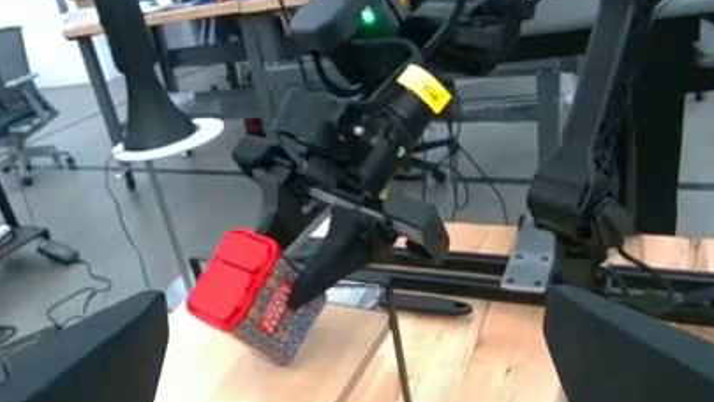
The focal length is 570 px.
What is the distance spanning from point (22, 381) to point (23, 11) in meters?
5.466

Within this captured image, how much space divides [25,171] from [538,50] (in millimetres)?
4114

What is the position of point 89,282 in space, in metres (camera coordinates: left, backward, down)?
(1.232, -2.518, 0.376)

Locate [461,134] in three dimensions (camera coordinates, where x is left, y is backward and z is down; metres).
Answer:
(-0.607, -3.466, -0.391)

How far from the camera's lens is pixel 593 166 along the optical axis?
0.602 metres

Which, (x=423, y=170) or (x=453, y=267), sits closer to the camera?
(x=453, y=267)

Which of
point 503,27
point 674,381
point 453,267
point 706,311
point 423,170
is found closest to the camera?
point 674,381

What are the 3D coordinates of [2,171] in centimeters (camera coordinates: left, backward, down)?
(248.4, -380.3, -20.5)

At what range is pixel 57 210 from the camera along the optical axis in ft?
11.153

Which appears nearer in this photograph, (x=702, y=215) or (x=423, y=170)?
(x=702, y=215)

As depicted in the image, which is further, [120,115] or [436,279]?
[120,115]

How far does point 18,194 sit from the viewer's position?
373.6 centimetres

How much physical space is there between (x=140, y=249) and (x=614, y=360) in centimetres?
289.4

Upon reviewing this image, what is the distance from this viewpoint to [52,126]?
15.429ft

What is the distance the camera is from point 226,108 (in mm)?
3292

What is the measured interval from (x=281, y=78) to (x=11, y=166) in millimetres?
2368

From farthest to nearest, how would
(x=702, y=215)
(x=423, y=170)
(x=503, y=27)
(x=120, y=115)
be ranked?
(x=120, y=115) → (x=423, y=170) → (x=702, y=215) → (x=503, y=27)

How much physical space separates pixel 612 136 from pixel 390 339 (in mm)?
329

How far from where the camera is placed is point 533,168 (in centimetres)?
288.9

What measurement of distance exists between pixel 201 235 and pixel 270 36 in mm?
1011

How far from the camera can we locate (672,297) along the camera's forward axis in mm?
636

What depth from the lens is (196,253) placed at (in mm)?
2608

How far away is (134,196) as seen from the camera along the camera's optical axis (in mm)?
3426
